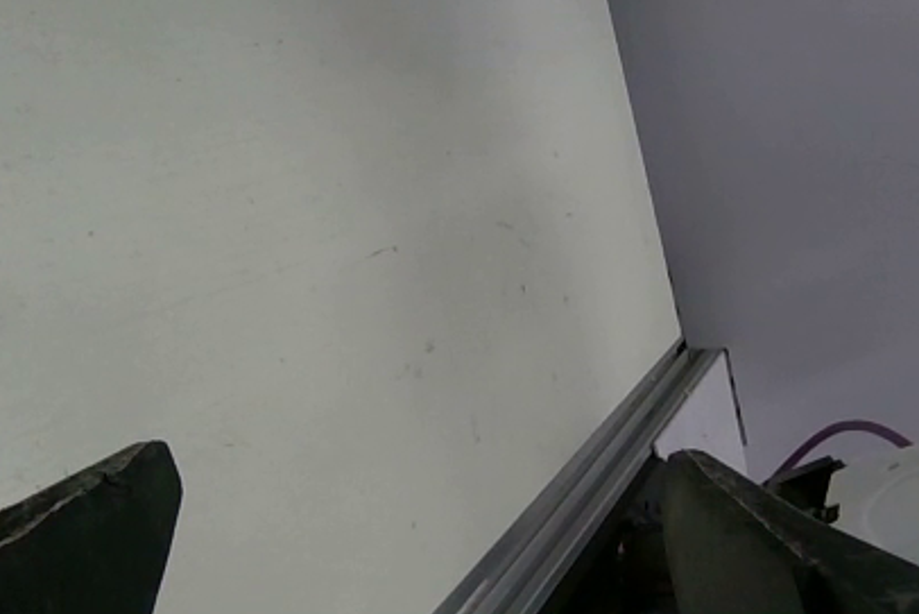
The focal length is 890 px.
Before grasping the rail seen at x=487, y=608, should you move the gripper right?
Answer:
yes
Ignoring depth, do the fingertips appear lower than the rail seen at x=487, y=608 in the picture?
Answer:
No.
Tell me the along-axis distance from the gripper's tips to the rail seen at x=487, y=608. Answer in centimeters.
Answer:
Along where the gripper points, the separation between its tips and the rail seen at x=487, y=608 is 10.2 centimeters.
